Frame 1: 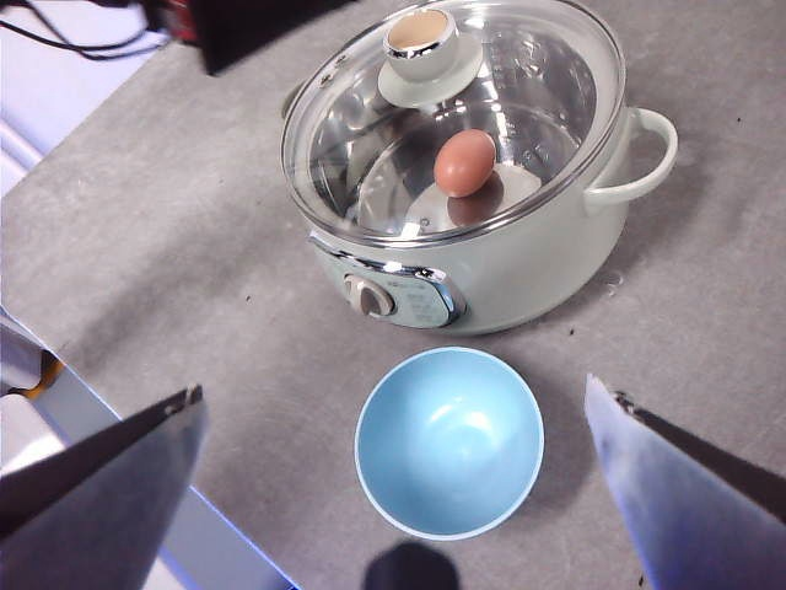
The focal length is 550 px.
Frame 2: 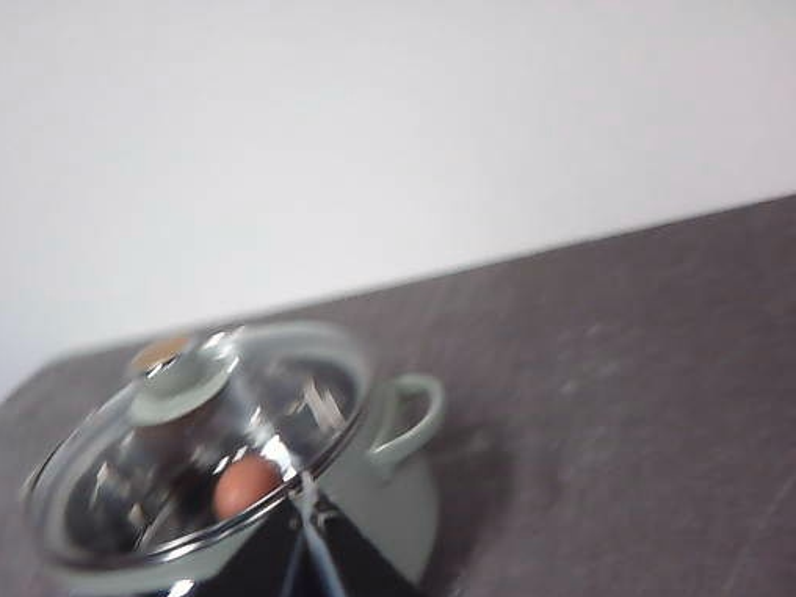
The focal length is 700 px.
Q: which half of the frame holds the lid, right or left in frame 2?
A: Left.
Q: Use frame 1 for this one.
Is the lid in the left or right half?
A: Right.
